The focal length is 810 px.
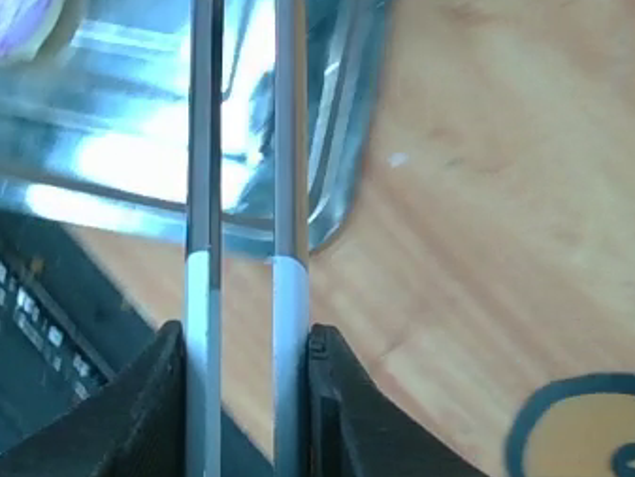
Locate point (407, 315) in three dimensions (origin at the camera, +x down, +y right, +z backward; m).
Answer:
(0.035, 0.041, -0.374)

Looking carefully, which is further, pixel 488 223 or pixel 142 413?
pixel 488 223

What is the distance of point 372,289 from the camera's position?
14.77 inches

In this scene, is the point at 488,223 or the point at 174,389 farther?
the point at 488,223

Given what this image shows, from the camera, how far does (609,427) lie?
0.36 m

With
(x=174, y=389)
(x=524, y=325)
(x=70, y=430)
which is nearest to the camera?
(x=70, y=430)

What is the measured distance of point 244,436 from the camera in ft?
1.24

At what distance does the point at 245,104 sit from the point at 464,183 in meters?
0.11

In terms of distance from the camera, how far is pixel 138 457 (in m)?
0.09

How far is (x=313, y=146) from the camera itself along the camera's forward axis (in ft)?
1.22

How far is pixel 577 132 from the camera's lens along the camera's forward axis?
0.37m

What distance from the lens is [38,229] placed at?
0.40 meters

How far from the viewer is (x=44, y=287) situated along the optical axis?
39.4 cm

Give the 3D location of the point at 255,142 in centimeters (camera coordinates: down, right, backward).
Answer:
(-4.4, -2.9, -37.5)

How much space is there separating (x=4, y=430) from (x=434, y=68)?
27.0 centimetres

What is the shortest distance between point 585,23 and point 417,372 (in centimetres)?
17.3

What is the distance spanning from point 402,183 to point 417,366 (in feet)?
0.28

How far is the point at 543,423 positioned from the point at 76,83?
270 mm

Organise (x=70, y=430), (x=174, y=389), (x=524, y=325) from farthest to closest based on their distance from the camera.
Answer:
1. (x=524, y=325)
2. (x=174, y=389)
3. (x=70, y=430)

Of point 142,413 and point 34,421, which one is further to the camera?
point 34,421

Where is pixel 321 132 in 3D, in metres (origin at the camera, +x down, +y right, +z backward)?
(-0.048, 0.001, -0.373)

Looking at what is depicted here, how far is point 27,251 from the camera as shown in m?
0.40

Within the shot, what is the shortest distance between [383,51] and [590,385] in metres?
0.18
